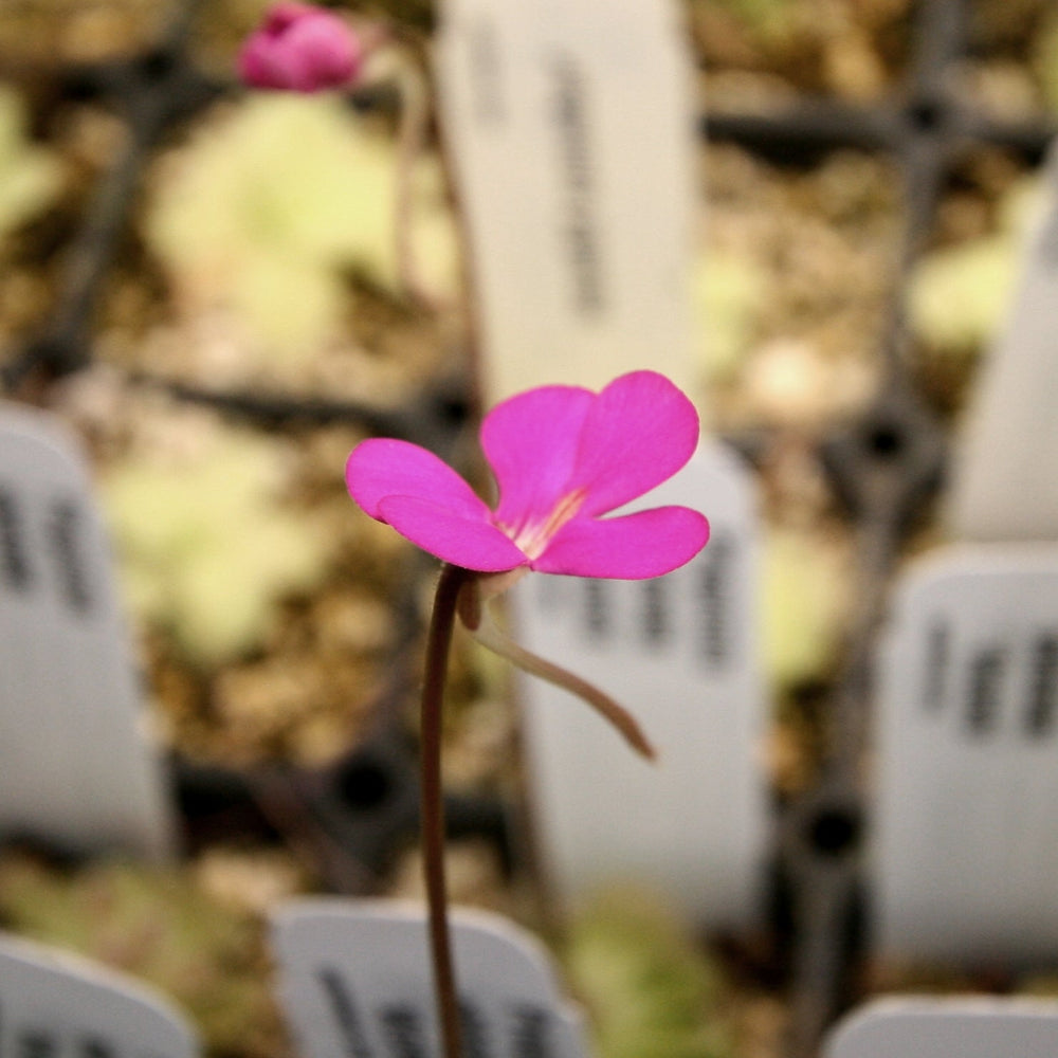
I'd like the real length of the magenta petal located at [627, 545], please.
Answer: about 1 centimetre
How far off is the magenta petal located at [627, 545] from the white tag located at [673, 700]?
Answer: about 8 centimetres
